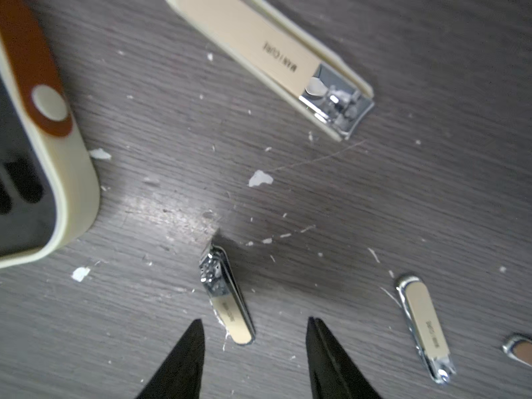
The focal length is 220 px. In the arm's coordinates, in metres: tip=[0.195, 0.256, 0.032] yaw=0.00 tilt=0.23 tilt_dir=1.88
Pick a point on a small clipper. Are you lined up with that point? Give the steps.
Small clipper: at (225, 297)
Spot straight below the gripper: (269, 295)
Offset right in the picture ≈ -0.022 m
Offset up in the picture ≈ -0.001 m
Picture right, in the arm's axes = (cos(yaw), sin(yaw)) = (cos(0.00), sin(0.00)) = (1.000, 0.000)
Picture up, in the arm's axes = (-sin(yaw), cos(yaw)) = (0.000, 1.000)
Move = offset right * picture right + offset up * picture up = -0.022 * (1.000, 0.000) + (-0.001) * (0.000, 1.000) = (-0.022, -0.001) m
New position = tip + move = (0.195, 0.256) + (-0.022, -0.001) = (0.173, 0.255) m
Distance to move = sqrt((-0.022)^2 + (-0.001)^2) = 0.022 m
Lined up (within 0.02 m)? 0.022 >= 0.02, so no
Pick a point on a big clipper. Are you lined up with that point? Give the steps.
Big clipper: at (278, 65)
Spot straight below the gripper: (269, 295)
Offset right in the picture ≈ 0.003 m
Offset up in the picture ≈ 0.095 m
Picture right, in the arm's axes = (cos(yaw), sin(yaw)) = (cos(0.00), sin(0.00)) = (1.000, 0.000)
Picture up, in the arm's axes = (-sin(yaw), cos(yaw)) = (0.000, 1.000)
Move = offset right * picture right + offset up * picture up = 0.003 * (1.000, 0.000) + 0.095 * (0.000, 1.000) = (0.003, 0.095) m
New position = tip + move = (0.195, 0.256) + (0.003, 0.095) = (0.198, 0.351) m
Distance to move = sqrt(0.003^2 + 0.095^2) = 0.095 m
Lined up (within 0.02 m)? 0.095 >= 0.02, so no
